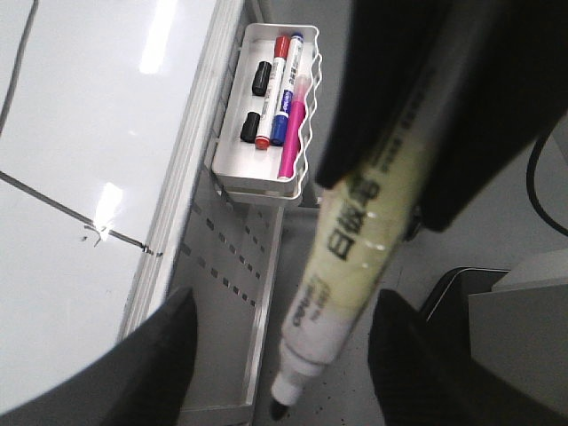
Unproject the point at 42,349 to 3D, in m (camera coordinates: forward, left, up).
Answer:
(0.214, 0.117, -0.074)

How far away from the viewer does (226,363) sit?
21.67 inches

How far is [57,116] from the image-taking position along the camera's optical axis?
24.5cm

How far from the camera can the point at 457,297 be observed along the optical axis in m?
0.92

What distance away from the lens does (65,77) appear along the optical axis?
25.3cm

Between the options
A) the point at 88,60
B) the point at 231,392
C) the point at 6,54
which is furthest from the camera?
the point at 231,392

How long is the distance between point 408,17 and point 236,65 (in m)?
0.46

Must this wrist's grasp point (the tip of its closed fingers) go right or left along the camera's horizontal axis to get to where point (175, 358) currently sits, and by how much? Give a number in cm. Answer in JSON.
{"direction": "left", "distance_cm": 2.2}

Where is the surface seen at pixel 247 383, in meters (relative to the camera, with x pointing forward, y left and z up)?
(0.646, 0.055, -0.276)

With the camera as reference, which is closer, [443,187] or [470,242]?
[443,187]

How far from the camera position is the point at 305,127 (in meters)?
0.48

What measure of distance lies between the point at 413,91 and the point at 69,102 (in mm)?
223

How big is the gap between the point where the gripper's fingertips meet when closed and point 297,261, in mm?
1072

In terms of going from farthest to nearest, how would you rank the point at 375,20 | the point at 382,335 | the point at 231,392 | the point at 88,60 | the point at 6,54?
the point at 231,392 > the point at 88,60 > the point at 6,54 > the point at 382,335 > the point at 375,20

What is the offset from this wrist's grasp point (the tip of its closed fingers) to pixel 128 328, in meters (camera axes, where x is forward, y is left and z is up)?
(0.119, 0.083, -0.038)

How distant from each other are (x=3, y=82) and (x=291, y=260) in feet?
3.25

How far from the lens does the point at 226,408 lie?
55.2cm

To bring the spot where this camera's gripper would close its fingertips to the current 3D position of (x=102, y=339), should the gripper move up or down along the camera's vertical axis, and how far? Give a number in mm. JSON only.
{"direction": "down", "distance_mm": 42}

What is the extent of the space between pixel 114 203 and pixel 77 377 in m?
0.19

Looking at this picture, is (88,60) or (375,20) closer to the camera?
(375,20)

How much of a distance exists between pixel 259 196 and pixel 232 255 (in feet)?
0.33

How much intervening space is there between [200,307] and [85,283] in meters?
0.23

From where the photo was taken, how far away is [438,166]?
9.2 cm

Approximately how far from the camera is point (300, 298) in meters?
0.11

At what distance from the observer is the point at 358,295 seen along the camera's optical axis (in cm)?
10.5

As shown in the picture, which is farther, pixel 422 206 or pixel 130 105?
pixel 130 105

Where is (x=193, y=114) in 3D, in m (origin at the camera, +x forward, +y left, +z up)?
(0.290, 0.060, 0.054)
